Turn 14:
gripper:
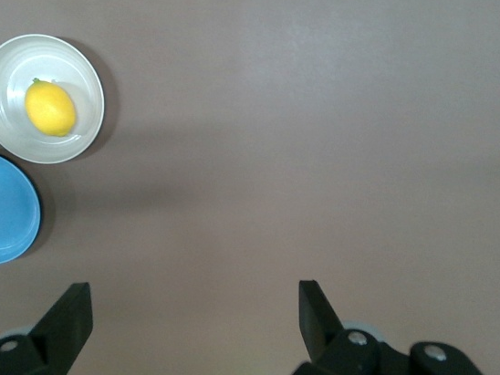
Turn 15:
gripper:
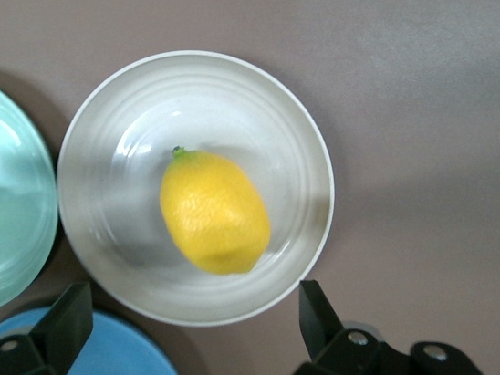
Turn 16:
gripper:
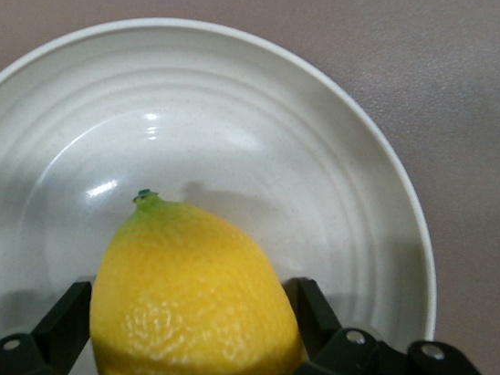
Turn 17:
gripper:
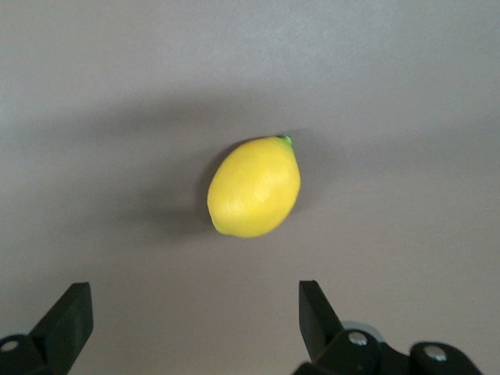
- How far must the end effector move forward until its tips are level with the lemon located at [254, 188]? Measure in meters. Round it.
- About 0.08 m.
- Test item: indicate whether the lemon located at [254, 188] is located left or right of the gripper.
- Right.
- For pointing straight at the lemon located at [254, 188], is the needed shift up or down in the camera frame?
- Up.
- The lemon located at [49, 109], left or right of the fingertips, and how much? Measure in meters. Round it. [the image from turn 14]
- 0.23 m left.
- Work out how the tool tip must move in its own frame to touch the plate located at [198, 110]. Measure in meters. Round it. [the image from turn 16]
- 0.00 m right; 0.08 m up; 0.01 m back.
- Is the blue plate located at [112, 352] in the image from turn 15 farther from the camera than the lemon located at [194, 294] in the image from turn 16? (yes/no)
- Yes.
